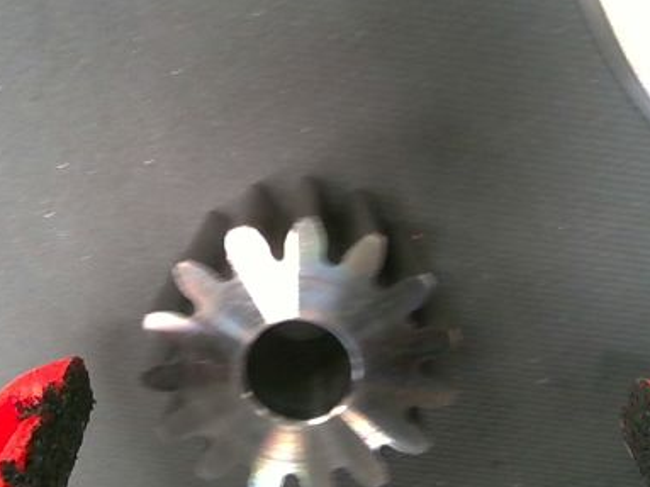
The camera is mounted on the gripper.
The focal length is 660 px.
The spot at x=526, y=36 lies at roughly 3.8 in from the camera.
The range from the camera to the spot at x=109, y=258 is 4.1 in.
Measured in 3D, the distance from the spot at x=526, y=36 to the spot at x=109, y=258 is 2.8 in.
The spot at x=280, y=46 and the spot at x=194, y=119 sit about 0.7 in from each other.
